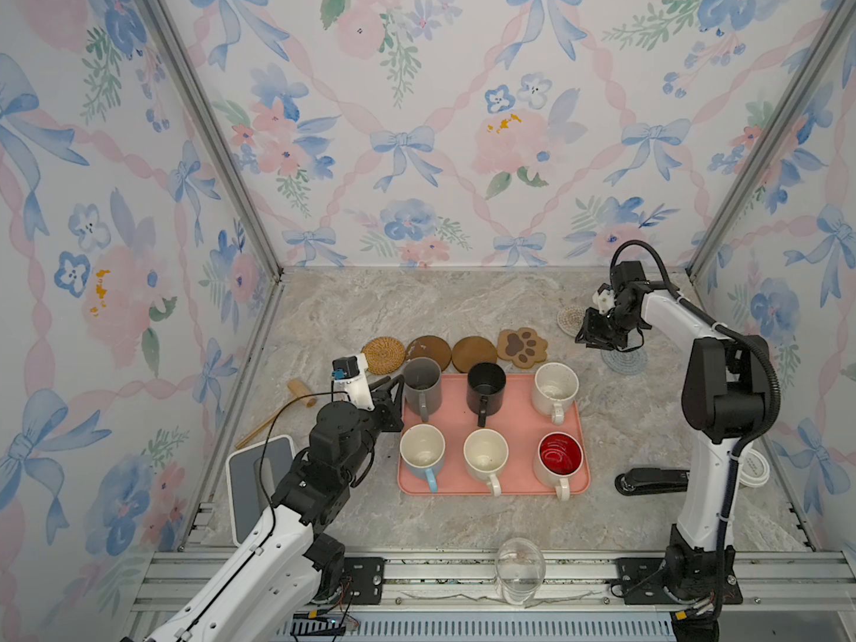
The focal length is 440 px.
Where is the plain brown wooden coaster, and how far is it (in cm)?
(467, 352), 105.0 cm
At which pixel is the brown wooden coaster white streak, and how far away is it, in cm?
(431, 347), 105.8 cm
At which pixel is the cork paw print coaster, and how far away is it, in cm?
(523, 347), 106.1 cm
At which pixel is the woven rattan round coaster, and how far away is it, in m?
(383, 356), 1.042 m
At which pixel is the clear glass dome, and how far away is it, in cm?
(522, 565), 77.4 cm
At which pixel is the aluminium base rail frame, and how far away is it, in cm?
(446, 599), 74.3 cm
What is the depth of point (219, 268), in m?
0.999
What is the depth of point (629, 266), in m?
0.863
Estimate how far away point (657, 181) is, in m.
1.053
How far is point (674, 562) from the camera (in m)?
0.674
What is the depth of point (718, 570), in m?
0.657
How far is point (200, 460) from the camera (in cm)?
93.3
